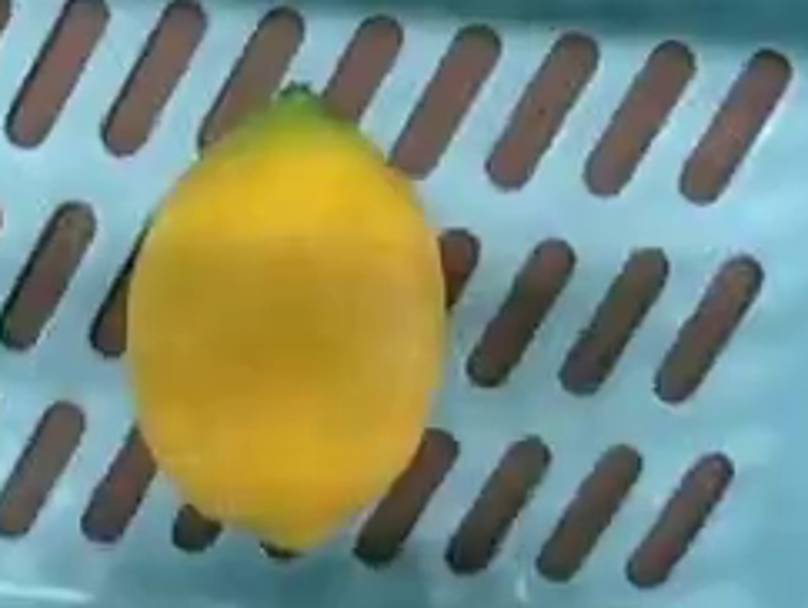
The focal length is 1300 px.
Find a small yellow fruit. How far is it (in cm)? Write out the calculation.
Pixel: (285, 329)
Edges: (157, 458), (417, 198)
Apparent size = √((417 − 157)² + (458 − 198)²) = 368 px
Real size ≈ 7.2 cm
Depth = focal length × real size ÷ apparent size = 1300 × 7.2 ÷ 368 = 25.4 cm
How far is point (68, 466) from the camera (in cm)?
30.5
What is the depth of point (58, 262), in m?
0.297
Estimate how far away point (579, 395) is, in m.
0.302
